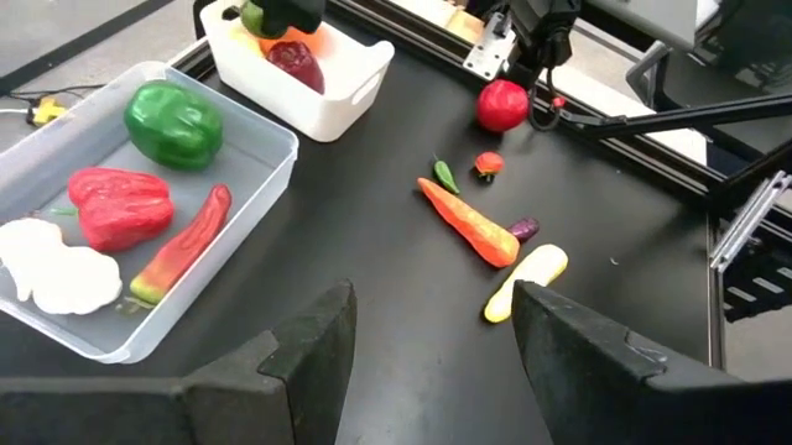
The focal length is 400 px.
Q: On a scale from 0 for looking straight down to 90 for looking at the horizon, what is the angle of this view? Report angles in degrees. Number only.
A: 33
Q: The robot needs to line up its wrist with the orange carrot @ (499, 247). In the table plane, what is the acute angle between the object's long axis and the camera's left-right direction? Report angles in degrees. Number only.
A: 43
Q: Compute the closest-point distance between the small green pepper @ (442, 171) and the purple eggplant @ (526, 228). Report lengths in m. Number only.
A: 0.075
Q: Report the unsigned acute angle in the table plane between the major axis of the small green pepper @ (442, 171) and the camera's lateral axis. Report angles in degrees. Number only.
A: 68
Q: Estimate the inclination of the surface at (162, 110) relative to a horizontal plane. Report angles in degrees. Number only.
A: 12
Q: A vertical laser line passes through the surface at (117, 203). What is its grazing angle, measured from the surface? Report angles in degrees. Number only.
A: 68
